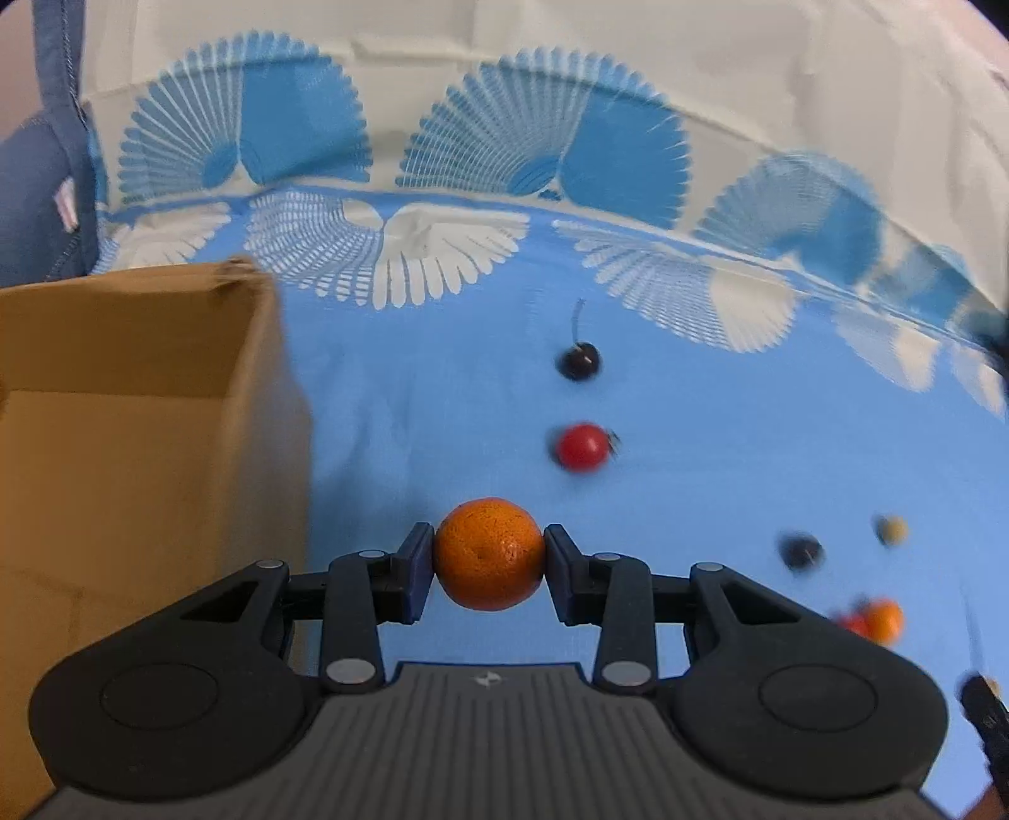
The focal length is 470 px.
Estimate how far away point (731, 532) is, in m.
0.281
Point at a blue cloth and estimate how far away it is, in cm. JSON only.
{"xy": [442, 403], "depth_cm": 30.0}
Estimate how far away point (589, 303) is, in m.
0.360
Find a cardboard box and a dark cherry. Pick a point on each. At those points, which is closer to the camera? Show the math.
Cardboard box: at (145, 441), depth ≈ 22.7 cm
Dark cherry: at (579, 359), depth ≈ 31.5 cm
Depths: 22.7 < 31.5
Closer to the camera: cardboard box
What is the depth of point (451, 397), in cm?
30.3
